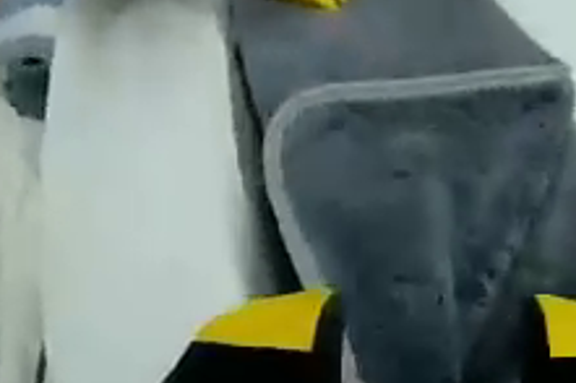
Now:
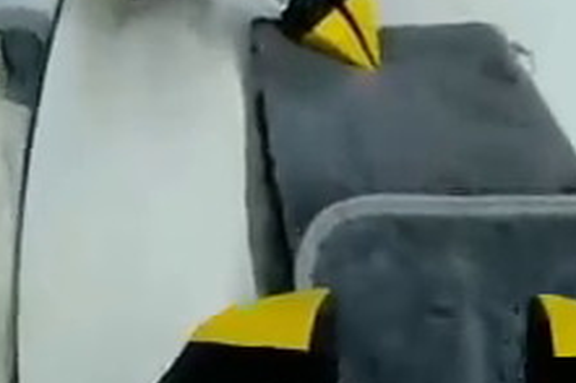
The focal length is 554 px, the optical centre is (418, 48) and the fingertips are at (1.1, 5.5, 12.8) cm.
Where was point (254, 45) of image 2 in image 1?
[229, 7]
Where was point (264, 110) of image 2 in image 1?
[240, 52]
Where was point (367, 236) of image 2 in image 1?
[327, 120]
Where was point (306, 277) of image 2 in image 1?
[276, 165]
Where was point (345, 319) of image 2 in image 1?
[306, 191]
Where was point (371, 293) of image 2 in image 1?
[332, 165]
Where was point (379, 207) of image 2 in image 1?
[336, 94]
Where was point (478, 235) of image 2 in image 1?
[437, 113]
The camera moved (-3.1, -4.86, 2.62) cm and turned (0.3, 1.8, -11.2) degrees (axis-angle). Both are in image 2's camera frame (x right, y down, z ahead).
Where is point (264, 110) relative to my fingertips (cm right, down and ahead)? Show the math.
Same point in image 1: (240, 52)
Lens distortion: small
With the camera's turn undone = (240, 52) rotated by (-0.3, -1.8, 11.2) degrees = (223, 18)
Shift in y = 18 - 110 = -92 px
Pixels from centre = 18 - 48 = -30 px
Depth = (focal length × move down - pixels from centre × move ahead) / shift = (554 × (-4.86) - (-30) × 2.62) / (-92) = (-2692.44 - (-78.6)) / (-92) = -2613.84 / (-92) = 28.4 cm
Right of the camera ≈ -8.1 cm
Down from the camera ≈ 3.3 cm
From the fingertips = (right, down, depth) - fingertips = (-8.1, 3.3, 28.4) - (1.1, 5.5, 12.8) = (-9.2, -2.2, 15.6) cm
Is that point where the fingertips would close? no
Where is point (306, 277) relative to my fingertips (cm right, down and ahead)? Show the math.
Same point in image 1: (276, 165)
Lens distortion: too large to triangulate
Depth by eye ≈ 17.8 cm
Right of the camera ≈ -3.9 cm
Down from the camera ≈ 7.9 cm
From the fingertips = (right, down, depth) - fingertips = (-3.9, 7.9, 17.8) - (1.1, 5.5, 12.8) = (-5.0, 2.4, 5.0) cm
Is that point where the fingertips would close? no
